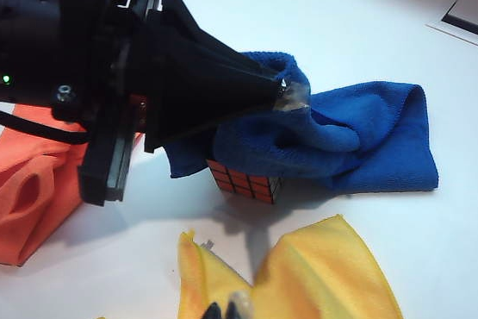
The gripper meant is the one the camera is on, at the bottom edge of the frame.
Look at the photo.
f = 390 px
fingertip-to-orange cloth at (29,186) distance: 12.4 inches
